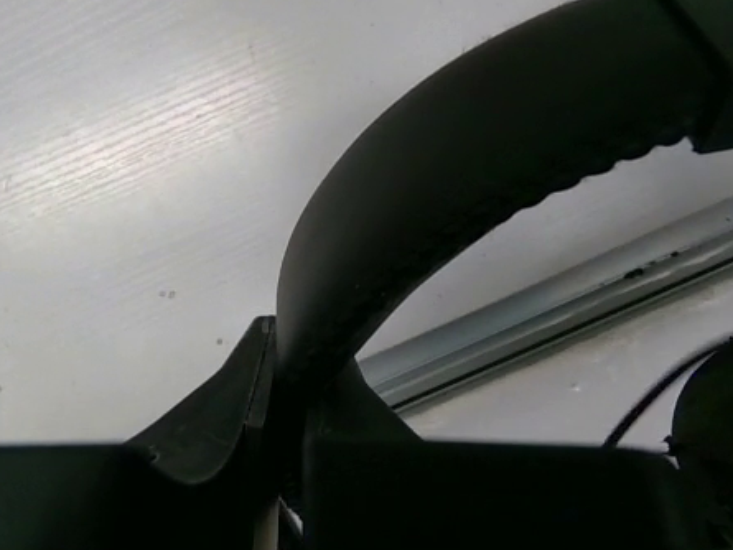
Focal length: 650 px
From the lens, the spot at <224, 405> is about 9 centimeters away.
From the lens, the spot at <127, 234> is about 35 centimeters away.
From the lens, the spot at <417, 10> is about 34 centimeters away.
From the lens, the spot at <12, 280> is about 35 centimeters away.
